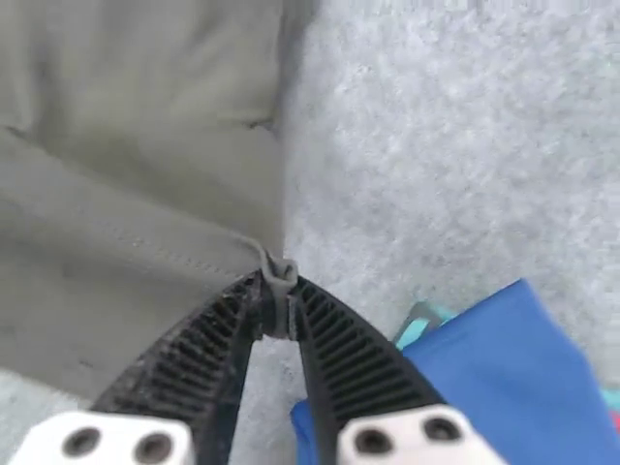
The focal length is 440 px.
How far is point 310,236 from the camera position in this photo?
22.2 cm

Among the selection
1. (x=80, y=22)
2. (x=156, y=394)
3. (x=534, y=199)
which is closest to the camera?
(x=156, y=394)

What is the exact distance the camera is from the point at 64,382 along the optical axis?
0.681ft

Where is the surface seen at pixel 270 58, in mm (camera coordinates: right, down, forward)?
(-15, -75, 197)

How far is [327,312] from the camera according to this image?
0.381 ft

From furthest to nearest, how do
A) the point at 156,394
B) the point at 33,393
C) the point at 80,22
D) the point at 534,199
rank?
the point at 534,199 → the point at 33,393 → the point at 80,22 → the point at 156,394

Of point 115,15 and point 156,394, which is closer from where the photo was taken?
point 156,394

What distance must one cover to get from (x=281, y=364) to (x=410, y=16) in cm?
18.5

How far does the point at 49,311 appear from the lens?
201 millimetres

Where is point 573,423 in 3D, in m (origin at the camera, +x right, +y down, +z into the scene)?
(0.121, 0.088, 0.198)

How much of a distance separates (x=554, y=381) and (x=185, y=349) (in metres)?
0.176

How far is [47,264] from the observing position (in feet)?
0.646

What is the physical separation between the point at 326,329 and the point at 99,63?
0.153 m

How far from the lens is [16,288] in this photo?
19.9cm

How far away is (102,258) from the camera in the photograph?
0.196 meters

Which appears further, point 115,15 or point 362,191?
point 362,191

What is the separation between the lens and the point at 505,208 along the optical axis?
9.38 inches

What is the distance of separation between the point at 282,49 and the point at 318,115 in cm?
3.3

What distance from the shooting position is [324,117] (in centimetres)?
21.2

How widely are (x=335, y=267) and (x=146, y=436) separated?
161 millimetres

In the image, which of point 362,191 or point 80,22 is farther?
point 362,191

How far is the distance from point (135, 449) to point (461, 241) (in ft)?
0.666

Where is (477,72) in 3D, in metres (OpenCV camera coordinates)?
(0.086, -0.077, 0.220)
